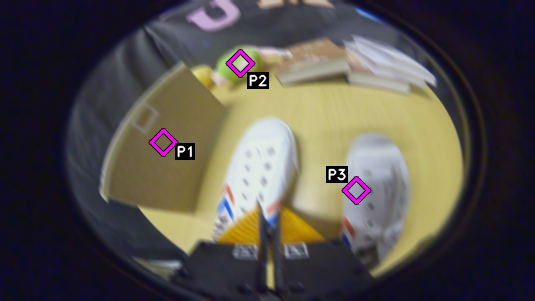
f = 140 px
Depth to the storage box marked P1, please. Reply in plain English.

It's about 16.3 cm away.

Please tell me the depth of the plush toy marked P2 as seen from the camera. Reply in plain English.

It's roughly 26.6 cm from the lens.

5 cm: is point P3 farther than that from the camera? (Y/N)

Y.

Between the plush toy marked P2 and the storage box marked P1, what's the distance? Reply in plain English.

Looks like 27.9 cm.

